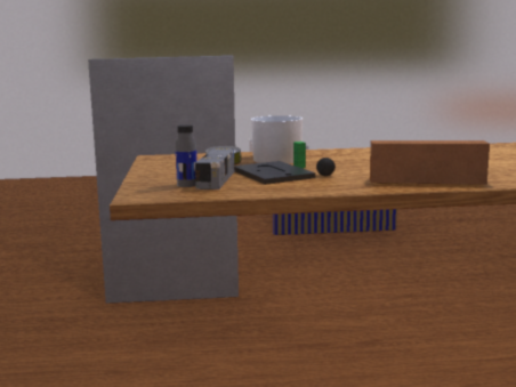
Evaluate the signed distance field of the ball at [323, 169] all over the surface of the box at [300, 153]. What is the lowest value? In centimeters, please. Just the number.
7.3
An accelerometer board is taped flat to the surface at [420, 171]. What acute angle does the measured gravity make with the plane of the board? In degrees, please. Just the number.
0
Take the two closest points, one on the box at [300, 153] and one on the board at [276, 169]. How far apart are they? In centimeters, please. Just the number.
1.7
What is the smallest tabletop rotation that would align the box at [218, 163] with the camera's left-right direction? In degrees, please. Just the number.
82
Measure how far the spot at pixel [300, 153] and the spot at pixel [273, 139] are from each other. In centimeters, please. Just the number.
8.3
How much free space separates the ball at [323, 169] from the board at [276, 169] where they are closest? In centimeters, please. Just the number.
1.1
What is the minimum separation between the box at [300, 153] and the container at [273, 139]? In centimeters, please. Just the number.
4.3
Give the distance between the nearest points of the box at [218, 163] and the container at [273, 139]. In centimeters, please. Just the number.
11.5
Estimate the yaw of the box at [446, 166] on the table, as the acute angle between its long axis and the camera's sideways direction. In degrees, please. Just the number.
7
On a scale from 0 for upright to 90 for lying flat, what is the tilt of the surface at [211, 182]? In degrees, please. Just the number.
0
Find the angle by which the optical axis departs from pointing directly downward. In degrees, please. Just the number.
76
